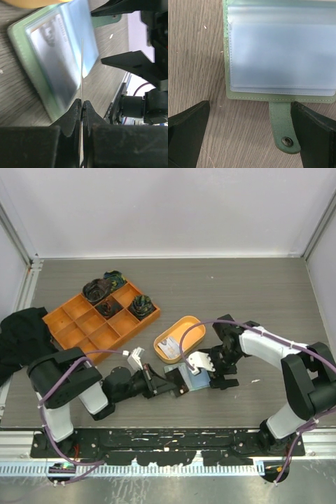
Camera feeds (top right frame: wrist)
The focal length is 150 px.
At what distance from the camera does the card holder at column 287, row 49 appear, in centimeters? The depth is 11.7 centimeters.
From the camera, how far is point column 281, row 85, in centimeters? 13.1 centimeters from the camera.
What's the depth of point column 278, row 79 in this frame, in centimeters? Estimated at 12.9 centimeters.
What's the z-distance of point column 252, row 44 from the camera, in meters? Looks like 0.117 meters.
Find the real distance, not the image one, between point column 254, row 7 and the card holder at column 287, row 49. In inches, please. Looks like 1.5 inches.
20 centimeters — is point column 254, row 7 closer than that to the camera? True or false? true
